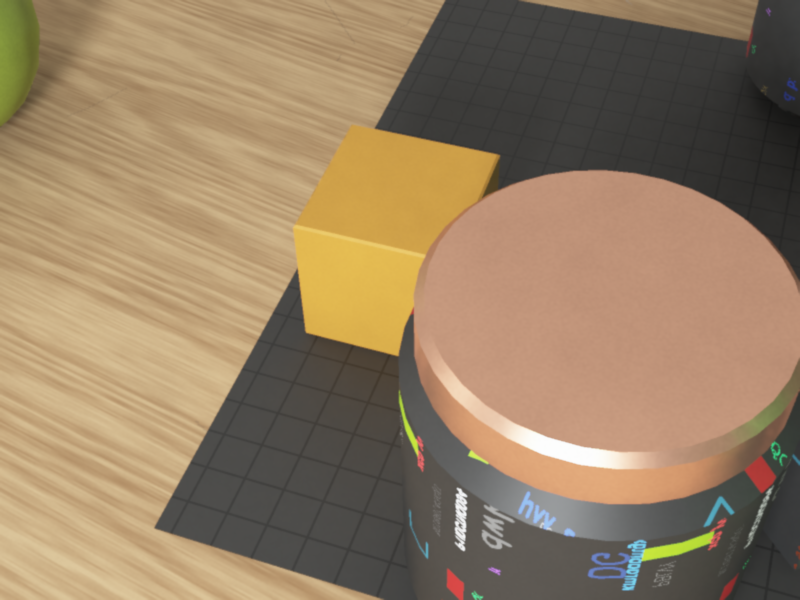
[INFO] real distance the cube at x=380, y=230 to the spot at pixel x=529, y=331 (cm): 9.8
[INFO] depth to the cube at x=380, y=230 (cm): 30.3
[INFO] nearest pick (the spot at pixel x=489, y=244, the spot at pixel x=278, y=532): spot at pixel x=489, y=244
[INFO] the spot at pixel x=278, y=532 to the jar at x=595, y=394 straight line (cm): 12.0
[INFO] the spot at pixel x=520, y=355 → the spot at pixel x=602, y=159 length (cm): 19.1
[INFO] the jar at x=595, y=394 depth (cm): 20.3
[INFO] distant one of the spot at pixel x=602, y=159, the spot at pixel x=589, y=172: spot at pixel x=602, y=159
